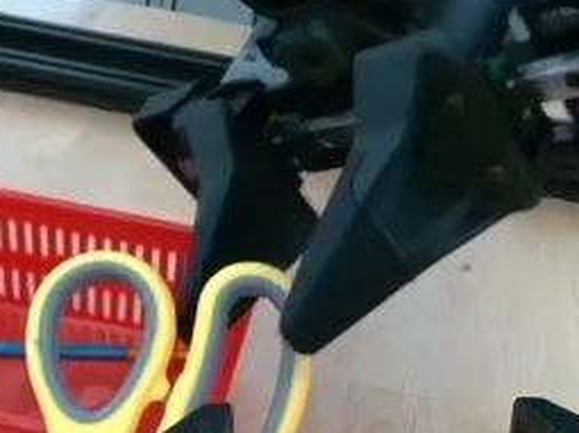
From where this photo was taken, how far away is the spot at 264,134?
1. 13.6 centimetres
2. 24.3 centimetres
2
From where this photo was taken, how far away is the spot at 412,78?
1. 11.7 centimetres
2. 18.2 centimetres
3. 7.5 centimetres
2
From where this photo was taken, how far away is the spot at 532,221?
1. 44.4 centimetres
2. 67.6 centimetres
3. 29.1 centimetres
1
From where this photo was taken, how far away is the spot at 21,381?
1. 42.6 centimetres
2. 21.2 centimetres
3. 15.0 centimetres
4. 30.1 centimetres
4
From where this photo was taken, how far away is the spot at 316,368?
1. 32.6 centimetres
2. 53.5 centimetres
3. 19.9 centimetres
1
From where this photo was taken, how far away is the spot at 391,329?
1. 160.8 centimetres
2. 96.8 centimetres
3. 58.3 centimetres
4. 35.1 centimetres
4
